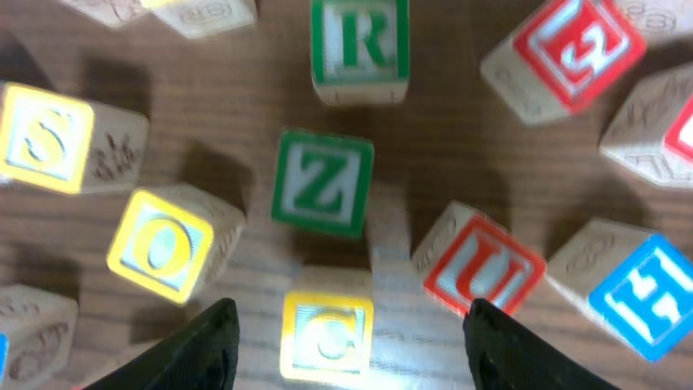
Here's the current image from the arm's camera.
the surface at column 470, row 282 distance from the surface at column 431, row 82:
0.075 metres
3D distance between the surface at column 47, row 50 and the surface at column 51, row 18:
0.012 metres
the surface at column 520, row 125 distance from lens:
0.135 metres
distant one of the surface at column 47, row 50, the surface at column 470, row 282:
the surface at column 47, row 50
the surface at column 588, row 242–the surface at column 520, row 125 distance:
0.050 metres
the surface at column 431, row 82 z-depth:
0.135 metres
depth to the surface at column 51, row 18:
0.140 metres
